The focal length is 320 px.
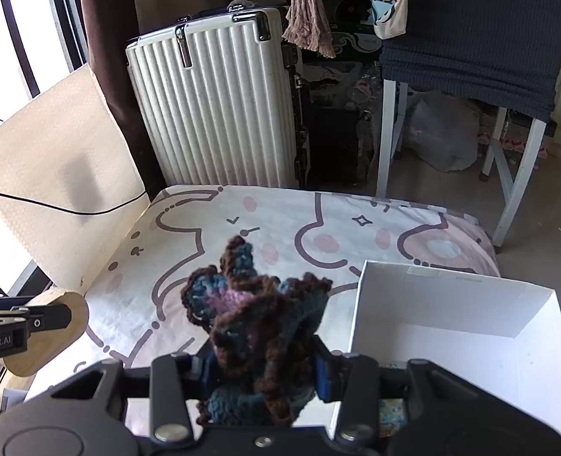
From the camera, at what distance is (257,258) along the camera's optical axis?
0.512 meters

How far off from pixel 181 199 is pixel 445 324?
21.87 inches

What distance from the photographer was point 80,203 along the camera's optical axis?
0.497m

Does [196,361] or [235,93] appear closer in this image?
[196,361]

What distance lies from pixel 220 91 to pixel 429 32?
43.2cm

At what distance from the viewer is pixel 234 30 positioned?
1.668 ft

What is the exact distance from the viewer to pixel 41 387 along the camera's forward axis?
31.1 cm

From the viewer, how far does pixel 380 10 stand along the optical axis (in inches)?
16.99

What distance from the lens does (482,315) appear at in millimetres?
345

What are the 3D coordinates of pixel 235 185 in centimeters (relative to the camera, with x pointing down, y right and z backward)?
(-10.0, -10.2, -71.7)

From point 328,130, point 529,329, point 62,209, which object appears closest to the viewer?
point 529,329

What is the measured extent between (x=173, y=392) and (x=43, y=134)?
508 millimetres

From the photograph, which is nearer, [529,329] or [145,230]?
[529,329]

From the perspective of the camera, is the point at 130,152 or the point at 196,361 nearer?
the point at 196,361

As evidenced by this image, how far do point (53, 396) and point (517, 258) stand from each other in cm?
92.9

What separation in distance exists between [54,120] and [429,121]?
3.556ft

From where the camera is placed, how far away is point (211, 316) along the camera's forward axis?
0.112 meters

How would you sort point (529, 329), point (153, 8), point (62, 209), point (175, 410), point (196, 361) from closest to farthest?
point (175, 410), point (196, 361), point (529, 329), point (62, 209), point (153, 8)

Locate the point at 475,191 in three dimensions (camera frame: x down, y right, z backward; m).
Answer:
(-0.147, 0.694, -0.964)

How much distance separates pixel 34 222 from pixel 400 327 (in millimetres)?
583

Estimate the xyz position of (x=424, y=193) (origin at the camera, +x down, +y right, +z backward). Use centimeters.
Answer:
(-13.1, 50.4, -101.7)

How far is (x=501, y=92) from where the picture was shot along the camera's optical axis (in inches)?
18.52

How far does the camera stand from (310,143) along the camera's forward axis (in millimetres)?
874
